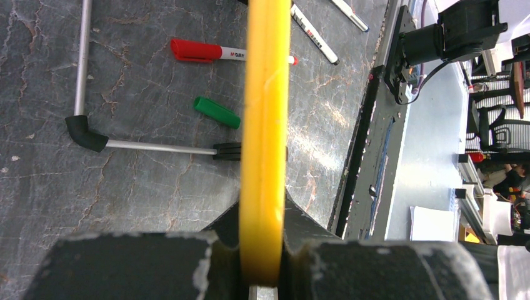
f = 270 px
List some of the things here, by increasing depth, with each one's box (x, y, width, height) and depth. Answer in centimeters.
1. metal rod frame: [74, 0, 144, 155]; 16.8 cm
2. red marker: [171, 39, 127, 27]; 20.4 cm
3. green marker cap: [193, 97, 48, 32]; 21.7 cm
4. white marker: [291, 3, 48, 62]; 30.2 cm
5. white paper sheet: [410, 206, 45, 36]; 58.5 cm
6. black office chair: [478, 104, 52, 49]; 339.6 cm

